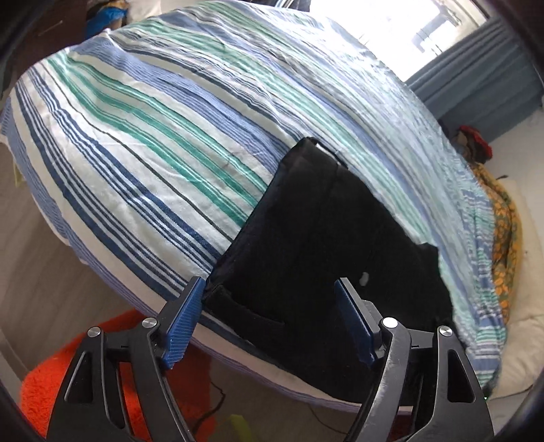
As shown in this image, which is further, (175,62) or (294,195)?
(175,62)

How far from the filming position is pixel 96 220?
0.10 meters

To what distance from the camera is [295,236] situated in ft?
0.42

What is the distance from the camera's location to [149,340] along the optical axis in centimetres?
5.9

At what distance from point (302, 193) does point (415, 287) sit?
19.1cm

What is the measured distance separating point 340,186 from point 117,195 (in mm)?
157

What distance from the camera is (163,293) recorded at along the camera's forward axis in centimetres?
10.9

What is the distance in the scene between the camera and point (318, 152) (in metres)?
0.15

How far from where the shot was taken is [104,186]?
0.10 m

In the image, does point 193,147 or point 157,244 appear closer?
point 157,244

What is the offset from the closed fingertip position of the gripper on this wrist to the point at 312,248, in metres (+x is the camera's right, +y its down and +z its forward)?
(0.027, -0.021, 0.003)

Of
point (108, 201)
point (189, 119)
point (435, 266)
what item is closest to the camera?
point (108, 201)

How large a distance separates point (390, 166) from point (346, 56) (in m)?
0.58

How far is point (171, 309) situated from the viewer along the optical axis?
0.263 ft

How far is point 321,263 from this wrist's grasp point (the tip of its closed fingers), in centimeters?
3.7

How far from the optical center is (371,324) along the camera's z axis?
0.07 meters

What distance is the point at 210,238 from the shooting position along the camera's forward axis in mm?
132

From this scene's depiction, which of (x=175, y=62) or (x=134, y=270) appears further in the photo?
(x=175, y=62)

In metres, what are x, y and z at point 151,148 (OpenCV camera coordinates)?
(-0.089, -0.060, 0.133)

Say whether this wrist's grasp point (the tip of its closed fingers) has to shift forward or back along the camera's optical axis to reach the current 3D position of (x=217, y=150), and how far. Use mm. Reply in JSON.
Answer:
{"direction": "forward", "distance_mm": 32}

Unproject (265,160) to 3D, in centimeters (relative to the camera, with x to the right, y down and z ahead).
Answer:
(-0.4, -6.1, 18.7)

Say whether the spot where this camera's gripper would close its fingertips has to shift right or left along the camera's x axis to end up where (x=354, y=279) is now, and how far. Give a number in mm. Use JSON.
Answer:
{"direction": "right", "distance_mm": 67}

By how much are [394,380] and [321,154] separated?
0.501 ft

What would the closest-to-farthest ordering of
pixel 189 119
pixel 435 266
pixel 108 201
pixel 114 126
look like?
pixel 108 201, pixel 114 126, pixel 189 119, pixel 435 266

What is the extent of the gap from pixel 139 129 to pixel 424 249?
0.38m

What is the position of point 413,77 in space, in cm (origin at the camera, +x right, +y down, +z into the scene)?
(146.7, -153.5, 135.7)
